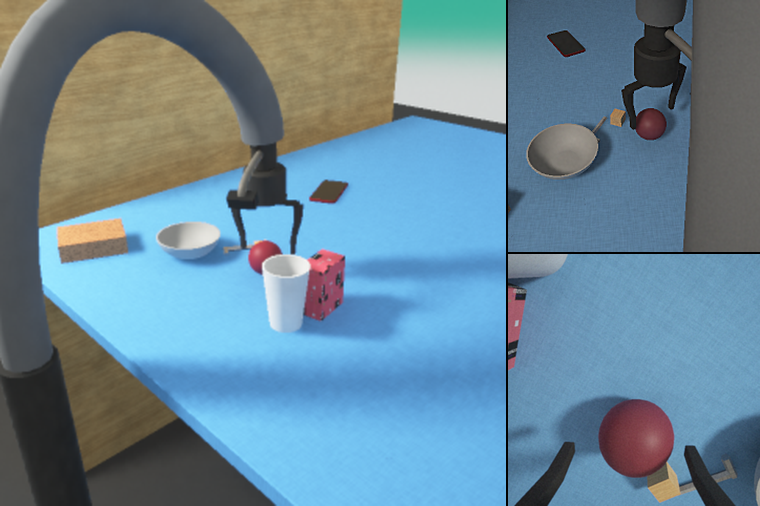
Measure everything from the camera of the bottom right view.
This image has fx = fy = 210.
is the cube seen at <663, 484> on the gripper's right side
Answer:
yes
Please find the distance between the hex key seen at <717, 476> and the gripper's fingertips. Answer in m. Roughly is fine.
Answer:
0.13
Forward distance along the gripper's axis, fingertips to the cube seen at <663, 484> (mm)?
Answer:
25
